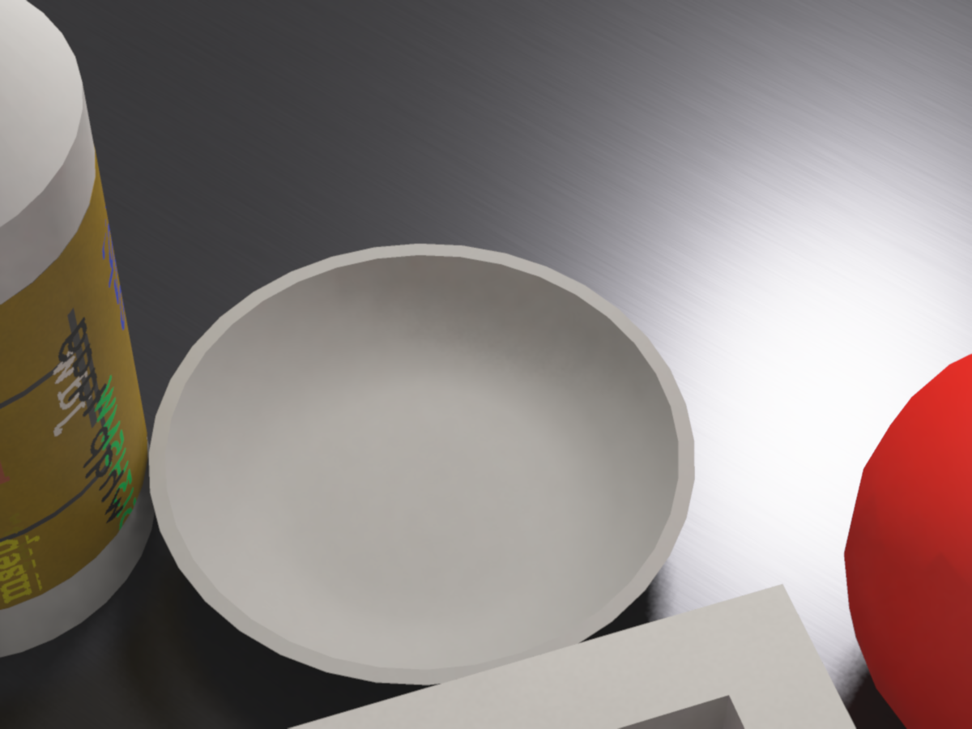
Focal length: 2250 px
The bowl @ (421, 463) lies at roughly 432 mm from the camera.
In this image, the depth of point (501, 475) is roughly 430 mm.
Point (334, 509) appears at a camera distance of 425 mm.
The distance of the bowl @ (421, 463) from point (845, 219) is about 112 mm.
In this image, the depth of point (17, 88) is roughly 335 mm.
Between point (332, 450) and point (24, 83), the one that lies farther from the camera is point (332, 450).
